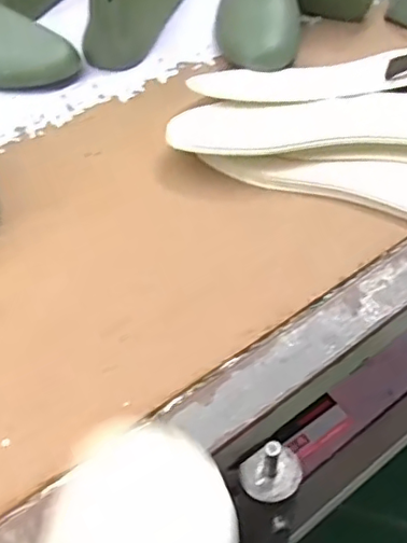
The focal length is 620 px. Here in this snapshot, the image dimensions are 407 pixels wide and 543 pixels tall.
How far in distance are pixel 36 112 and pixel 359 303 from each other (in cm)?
33.3

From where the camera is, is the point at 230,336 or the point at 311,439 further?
the point at 311,439

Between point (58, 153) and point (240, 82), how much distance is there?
0.550 feet

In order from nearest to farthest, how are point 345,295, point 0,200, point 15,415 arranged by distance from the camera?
point 15,415
point 345,295
point 0,200

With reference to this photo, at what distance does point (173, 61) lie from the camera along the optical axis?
608 millimetres

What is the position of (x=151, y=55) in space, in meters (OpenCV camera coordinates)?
(-0.050, -0.210, 0.615)

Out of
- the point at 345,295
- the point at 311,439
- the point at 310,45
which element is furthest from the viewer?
the point at 311,439

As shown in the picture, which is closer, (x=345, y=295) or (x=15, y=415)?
(x=15, y=415)

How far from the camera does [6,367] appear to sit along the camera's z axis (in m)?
0.399

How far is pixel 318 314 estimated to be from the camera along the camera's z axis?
41.6 cm

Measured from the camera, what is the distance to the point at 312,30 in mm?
644

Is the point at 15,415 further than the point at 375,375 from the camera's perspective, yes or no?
No

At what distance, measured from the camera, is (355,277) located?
440 millimetres

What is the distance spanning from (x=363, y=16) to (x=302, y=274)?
354 millimetres

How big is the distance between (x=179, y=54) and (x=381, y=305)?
1.106 feet

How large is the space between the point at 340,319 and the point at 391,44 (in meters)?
0.348

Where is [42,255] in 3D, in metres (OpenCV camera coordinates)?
(-0.113, -0.011, 0.446)

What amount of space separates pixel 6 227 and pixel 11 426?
6.15 inches

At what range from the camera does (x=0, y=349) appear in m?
0.406

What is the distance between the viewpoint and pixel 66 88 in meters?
0.585

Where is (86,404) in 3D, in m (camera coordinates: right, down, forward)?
(-0.071, 0.081, 0.381)

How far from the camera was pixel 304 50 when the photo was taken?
0.631 m

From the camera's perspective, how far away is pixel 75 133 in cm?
54.5
